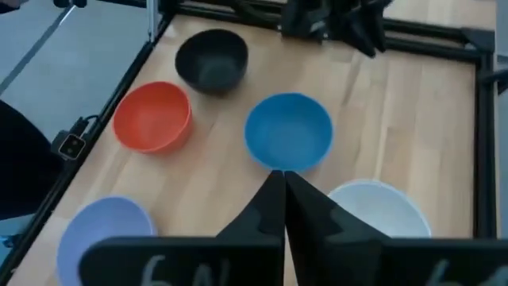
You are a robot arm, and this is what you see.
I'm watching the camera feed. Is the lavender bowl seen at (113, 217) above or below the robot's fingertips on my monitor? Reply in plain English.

In the photo, the lavender bowl seen at (113, 217) is below the robot's fingertips.

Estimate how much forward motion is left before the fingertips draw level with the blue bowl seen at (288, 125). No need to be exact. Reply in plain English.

The blue bowl seen at (288, 125): 371 millimeters.

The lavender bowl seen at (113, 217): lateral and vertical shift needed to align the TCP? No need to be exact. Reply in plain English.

Move 246 millimeters left and 213 millimeters down to align with the lavender bowl seen at (113, 217).

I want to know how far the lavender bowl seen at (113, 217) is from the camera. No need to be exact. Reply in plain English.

426 millimeters or so.

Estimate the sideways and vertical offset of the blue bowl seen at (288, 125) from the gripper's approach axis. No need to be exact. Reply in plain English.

To line the gripper up with the blue bowl seen at (288, 125) in its own frame, it should move 56 millimeters right and 87 millimeters down.

